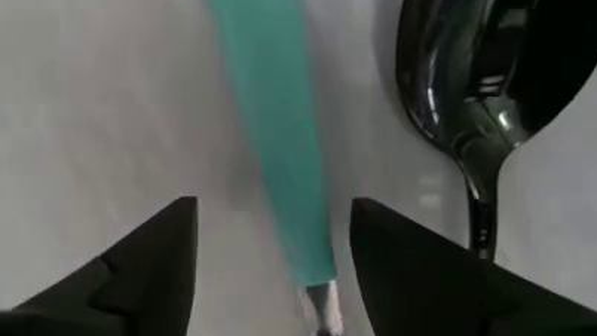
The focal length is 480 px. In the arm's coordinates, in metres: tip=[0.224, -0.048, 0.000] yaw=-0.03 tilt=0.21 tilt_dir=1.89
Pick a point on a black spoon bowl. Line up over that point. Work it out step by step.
Black spoon bowl: pixel (515, 1)
Going straight down, the gripper lands at: (276, 206)
Offset right in the image ≈ 0.047 m
Offset up in the image ≈ 0.047 m
Image right, in the arm's axes = (cos(yaw), sin(yaw)) = (cos(-0.03), sin(-0.03)) = (1.000, -0.030)
Image up, in the arm's axes = (-sin(yaw), cos(yaw)) = (0.030, 1.000)
Move = offset right × image right + offset up × image up = 0.047 × (1.000, -0.030) + 0.047 × (0.030, 1.000) = (0.048, 0.046) m
Goal = tip + move = (0.224, -0.048) + (0.048, 0.046) = (0.272, -0.002) m
Length of the move = √(0.048² + 0.046²) = 0.066 m
Lined up before the move (within 0.02 m)? 0.066 ≥ 0.02, so no
